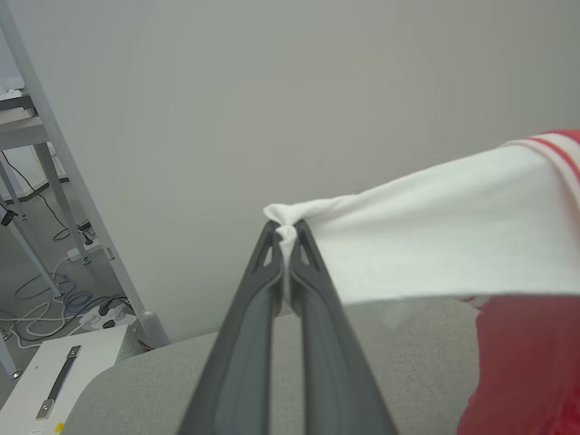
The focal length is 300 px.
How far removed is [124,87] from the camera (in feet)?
1.636

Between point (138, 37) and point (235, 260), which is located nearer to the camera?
point (138, 37)

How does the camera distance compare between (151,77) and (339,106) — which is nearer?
(151,77)

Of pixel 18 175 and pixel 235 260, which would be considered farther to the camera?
pixel 18 175

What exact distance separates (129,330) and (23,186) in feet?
8.299

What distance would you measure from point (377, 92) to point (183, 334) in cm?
77.9

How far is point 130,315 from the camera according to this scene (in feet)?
3.312

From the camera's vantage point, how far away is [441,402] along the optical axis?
15.32 inches

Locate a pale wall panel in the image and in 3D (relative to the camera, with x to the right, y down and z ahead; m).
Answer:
(312, 91), at (0.041, -0.240, 0.553)

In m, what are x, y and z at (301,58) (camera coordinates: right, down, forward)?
(0.021, -0.288, 0.522)

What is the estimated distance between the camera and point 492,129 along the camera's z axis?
0.647m

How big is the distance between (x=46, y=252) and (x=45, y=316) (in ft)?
2.133

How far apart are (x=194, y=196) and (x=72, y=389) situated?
0.568 metres

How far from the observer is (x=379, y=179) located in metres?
0.666

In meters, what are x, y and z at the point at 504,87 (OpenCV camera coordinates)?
(0.439, -0.268, 0.605)

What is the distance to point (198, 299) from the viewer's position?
76.5 cm

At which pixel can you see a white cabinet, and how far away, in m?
(63, 374), 0.712 m

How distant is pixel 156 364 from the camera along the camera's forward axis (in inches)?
19.80

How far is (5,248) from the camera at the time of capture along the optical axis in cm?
170.6
